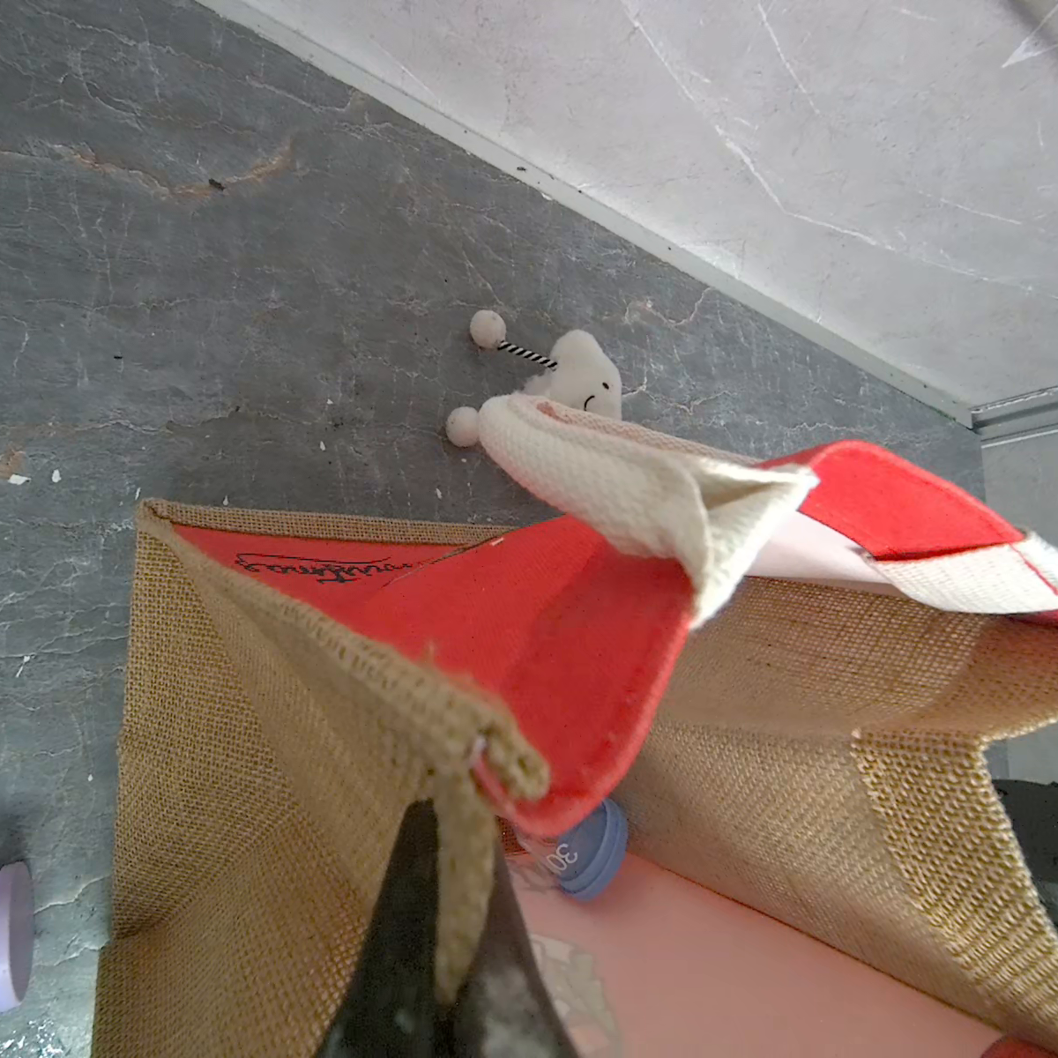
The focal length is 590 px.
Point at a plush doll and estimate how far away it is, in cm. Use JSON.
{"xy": [581, 376], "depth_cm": 35.7}
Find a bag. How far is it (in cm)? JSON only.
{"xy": [810, 824], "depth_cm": 17.7}
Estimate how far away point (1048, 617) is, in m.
0.151
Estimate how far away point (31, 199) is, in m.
0.280
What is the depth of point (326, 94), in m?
0.356
